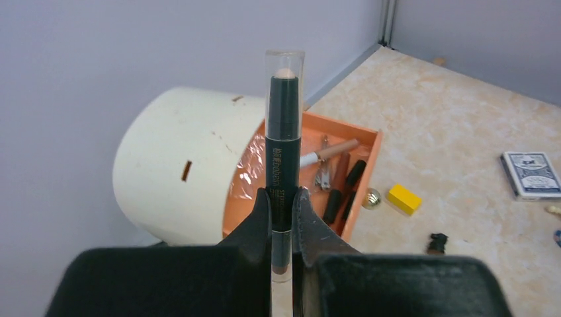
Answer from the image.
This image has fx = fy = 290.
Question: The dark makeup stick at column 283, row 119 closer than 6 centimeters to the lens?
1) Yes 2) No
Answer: 2

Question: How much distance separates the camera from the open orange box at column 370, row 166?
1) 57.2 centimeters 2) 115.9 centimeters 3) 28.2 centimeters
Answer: 3

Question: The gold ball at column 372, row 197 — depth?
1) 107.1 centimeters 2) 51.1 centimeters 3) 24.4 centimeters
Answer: 2

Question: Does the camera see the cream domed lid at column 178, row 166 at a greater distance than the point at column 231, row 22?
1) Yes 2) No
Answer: 2

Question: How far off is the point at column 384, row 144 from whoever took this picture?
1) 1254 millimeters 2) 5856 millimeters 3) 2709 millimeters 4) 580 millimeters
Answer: 4

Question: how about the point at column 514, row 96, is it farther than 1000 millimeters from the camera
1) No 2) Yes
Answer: 1

